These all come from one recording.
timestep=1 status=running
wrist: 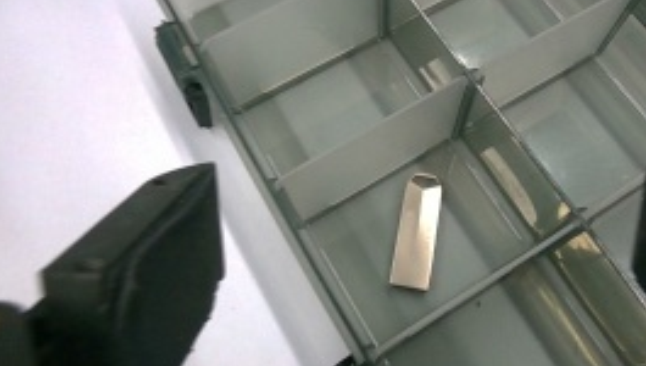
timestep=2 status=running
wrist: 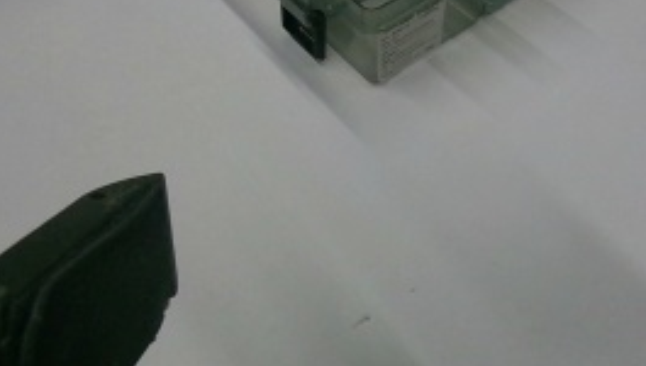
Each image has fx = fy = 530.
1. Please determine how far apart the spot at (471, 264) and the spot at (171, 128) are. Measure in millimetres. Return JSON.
{"value_mm": 128}
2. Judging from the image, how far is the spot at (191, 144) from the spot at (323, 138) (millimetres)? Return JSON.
{"value_mm": 52}
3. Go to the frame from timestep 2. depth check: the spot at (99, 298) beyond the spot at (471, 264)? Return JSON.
{"value": false}
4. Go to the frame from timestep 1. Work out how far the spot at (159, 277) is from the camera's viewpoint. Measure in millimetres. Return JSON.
{"value_mm": 77}
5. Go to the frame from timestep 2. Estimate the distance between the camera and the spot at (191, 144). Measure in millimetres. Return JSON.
{"value_mm": 214}
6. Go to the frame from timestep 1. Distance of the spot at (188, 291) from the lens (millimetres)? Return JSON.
{"value_mm": 86}
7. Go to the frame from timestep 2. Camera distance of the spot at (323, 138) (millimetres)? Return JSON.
{"value_mm": 209}
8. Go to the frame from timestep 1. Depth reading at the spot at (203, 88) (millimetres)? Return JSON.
{"value_mm": 168}
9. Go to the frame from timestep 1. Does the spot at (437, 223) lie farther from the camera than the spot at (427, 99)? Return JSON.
{"value": true}
